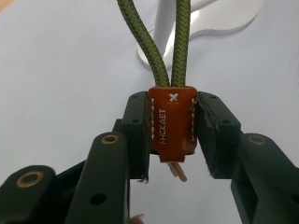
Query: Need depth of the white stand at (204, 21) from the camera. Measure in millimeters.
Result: Approximately 289 mm.
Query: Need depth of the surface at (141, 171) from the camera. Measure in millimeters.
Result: Approximately 82 mm.
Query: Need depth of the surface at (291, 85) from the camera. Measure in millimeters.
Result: Approximately 300 mm.
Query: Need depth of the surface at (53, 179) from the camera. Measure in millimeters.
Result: Approximately 62 mm.
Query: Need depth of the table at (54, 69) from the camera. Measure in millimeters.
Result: Approximately 275 mm.
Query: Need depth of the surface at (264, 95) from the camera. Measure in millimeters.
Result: Approximately 295 mm.
